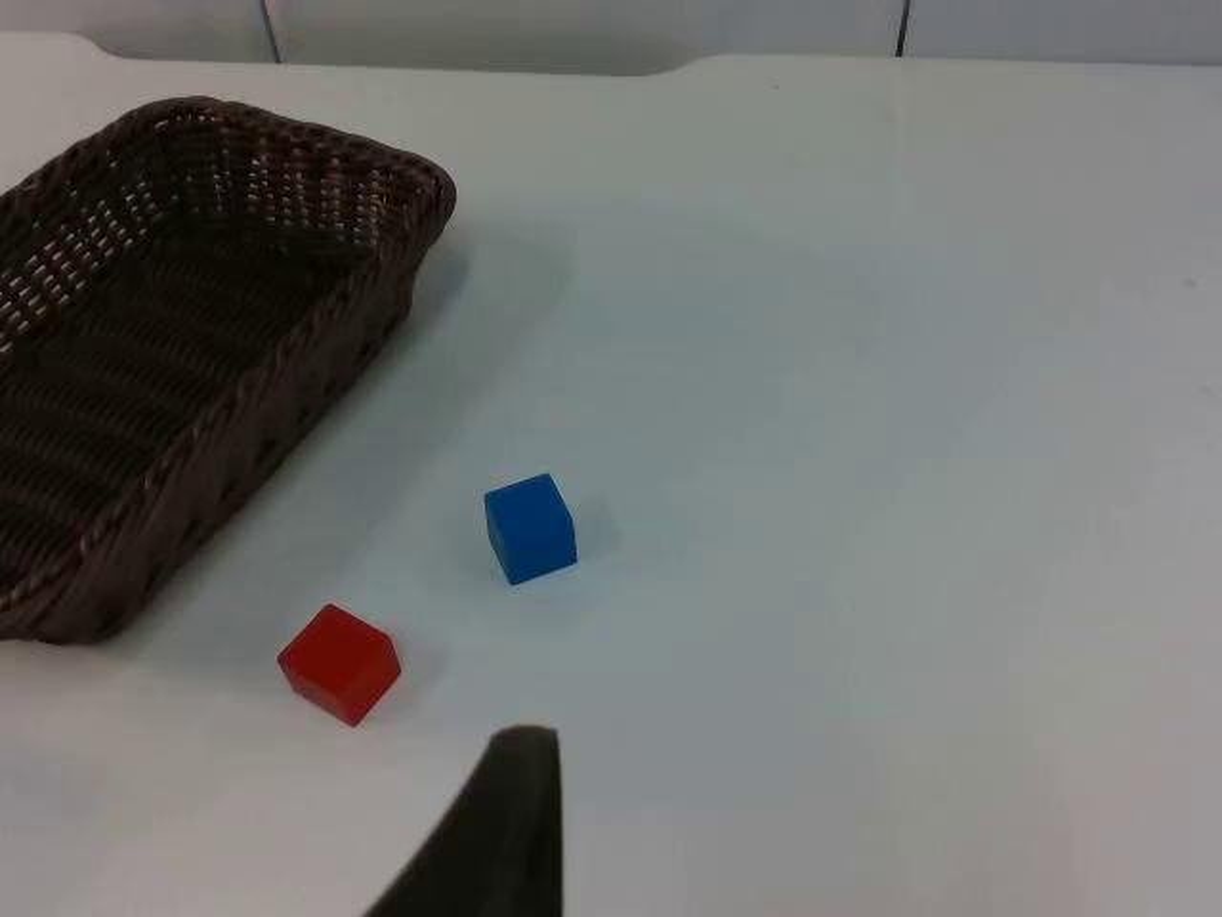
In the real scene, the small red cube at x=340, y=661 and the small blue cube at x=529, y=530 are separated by 8.7 cm, point to point.
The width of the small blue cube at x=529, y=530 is 3.6 cm.
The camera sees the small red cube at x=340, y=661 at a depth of 42.3 cm.
